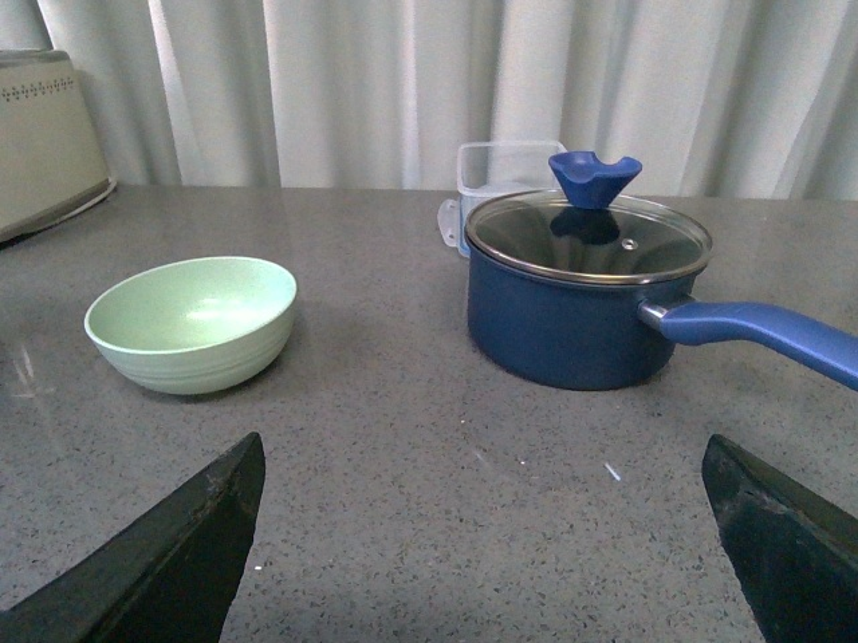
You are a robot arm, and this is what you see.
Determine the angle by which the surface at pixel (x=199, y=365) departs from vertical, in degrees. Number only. 15
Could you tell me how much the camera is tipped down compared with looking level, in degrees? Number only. 30
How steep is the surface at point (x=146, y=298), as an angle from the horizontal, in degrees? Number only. 69
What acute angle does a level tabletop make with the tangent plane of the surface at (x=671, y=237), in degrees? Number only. 5
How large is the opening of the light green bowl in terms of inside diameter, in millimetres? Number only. 129
